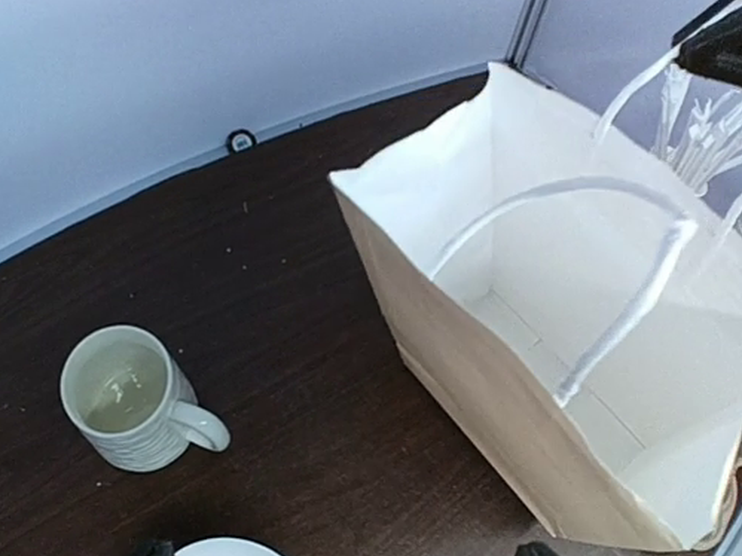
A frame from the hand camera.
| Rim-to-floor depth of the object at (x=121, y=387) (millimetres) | 75 |
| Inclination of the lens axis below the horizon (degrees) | 54 |
